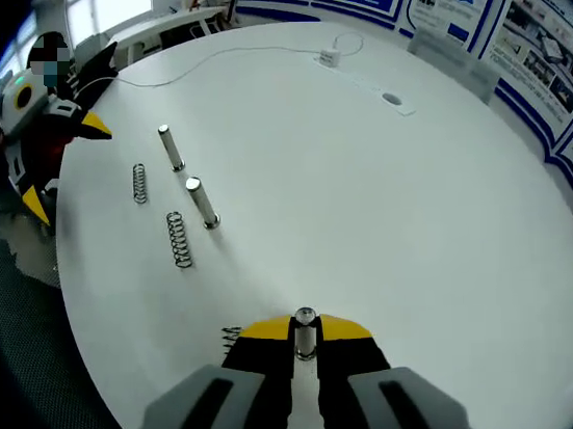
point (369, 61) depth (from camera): 45.7 cm
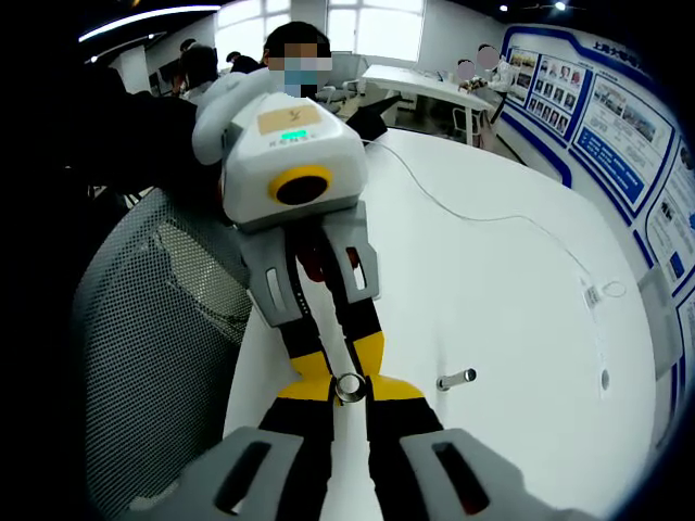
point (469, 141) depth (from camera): 168.3 cm
